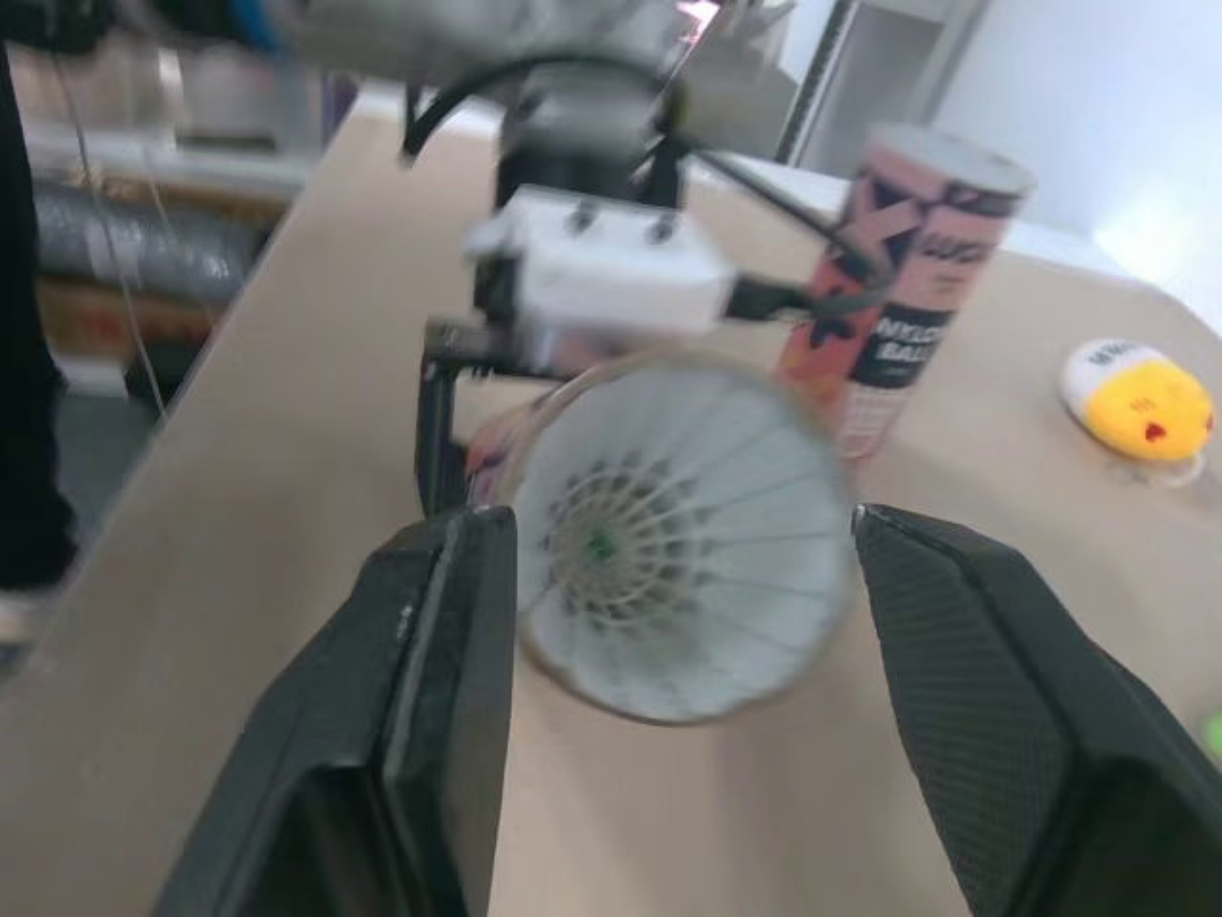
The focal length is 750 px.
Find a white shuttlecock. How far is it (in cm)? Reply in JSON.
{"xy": [676, 491], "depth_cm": 17.2}
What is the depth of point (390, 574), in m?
0.07
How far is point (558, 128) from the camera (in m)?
0.23
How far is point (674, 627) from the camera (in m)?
0.17
